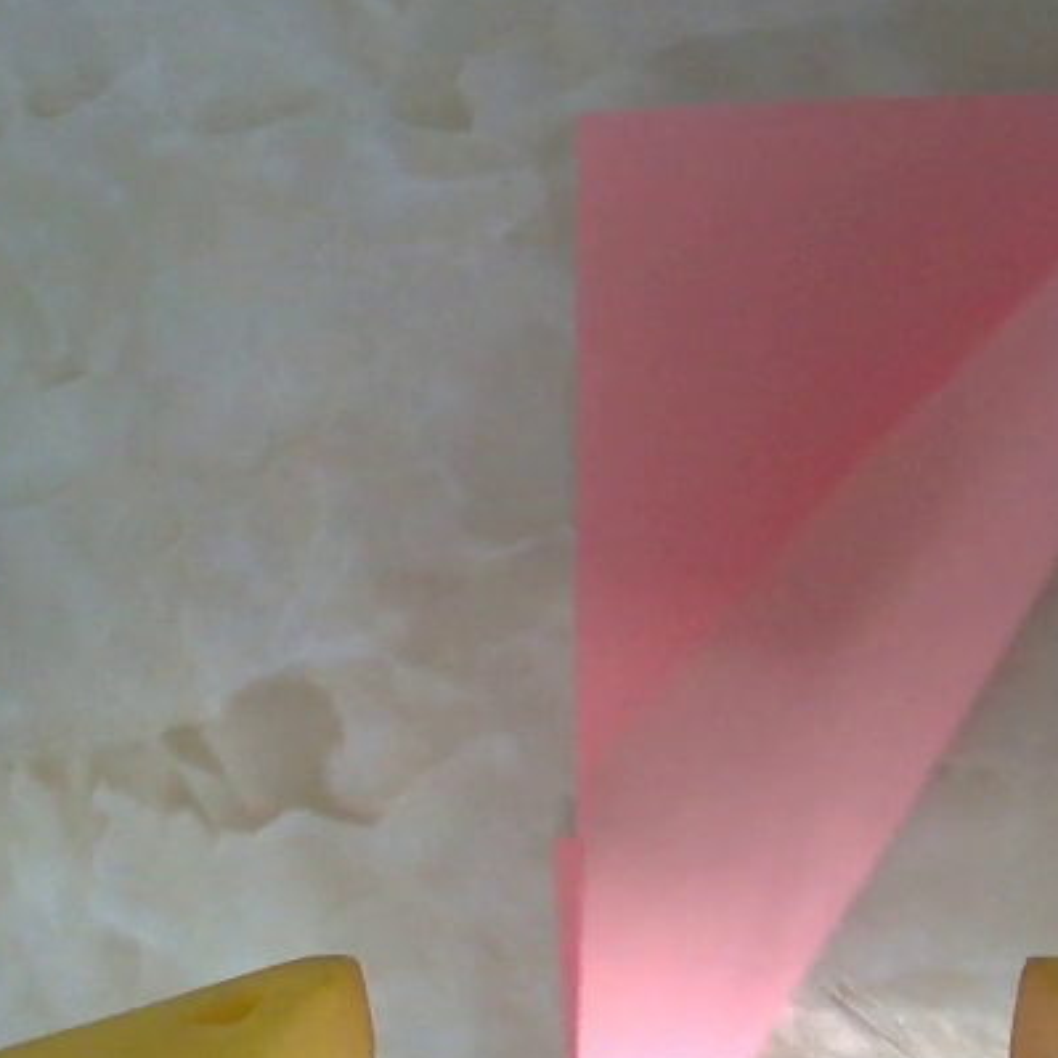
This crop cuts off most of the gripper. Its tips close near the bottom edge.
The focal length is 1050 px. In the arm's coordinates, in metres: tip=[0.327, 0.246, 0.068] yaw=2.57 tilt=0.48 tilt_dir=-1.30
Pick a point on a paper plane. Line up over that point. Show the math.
Paper plane: at (741, 635)
Spot straight below the gripper: (836, 818)
Offset right in the picture ≈ -0.013 m
Offset up in the picture ≈ 0.026 m
Picture right, in the arm's axes = (cos(yaw), sin(yaw)) = (cos(2.57), sin(2.57)) = (-0.841, 0.541)
Picture up, in the arm's axes = (-sin(yaw), cos(yaw)) = (-0.541, -0.841)
Move = offset right · picture right + offset up · picture up = -0.013 · (-0.841, 0.541) + 0.026 · (-0.541, -0.841) = (-0.003, -0.029) m
Target = tip + move = (0.327, 0.246) + (-0.003, -0.029) = (0.324, 0.217) m
Distance to move = √((-0.003)² + (-0.029)²) = 0.029 m
Lined up before the move (within 0.02 m)? 0.029 ≥ 0.02, so no
